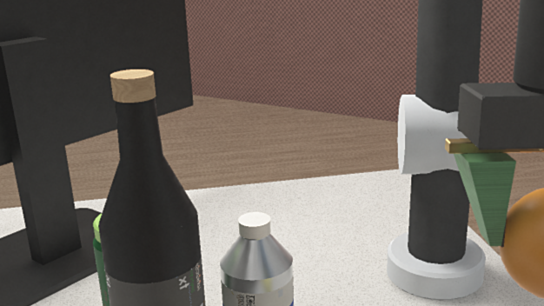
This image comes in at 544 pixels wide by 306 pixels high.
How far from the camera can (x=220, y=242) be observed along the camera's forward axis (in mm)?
845

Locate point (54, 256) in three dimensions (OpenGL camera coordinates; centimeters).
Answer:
(-27.2, -13.0, -79.5)

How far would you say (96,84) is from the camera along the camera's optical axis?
0.827m

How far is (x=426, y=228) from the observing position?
2.272 feet

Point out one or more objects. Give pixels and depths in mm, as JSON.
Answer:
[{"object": "bottle", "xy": [257, 291], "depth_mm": 567}, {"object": "monitor", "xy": [39, 89], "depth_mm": 736}]

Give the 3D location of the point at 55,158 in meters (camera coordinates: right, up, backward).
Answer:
(-0.261, -0.007, -0.770)

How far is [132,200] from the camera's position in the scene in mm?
462

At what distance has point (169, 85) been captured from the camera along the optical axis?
0.922 meters

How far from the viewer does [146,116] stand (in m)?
0.455

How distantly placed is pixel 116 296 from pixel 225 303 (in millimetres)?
133

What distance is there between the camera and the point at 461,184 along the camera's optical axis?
0.670 metres

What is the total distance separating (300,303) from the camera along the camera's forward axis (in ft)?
2.296
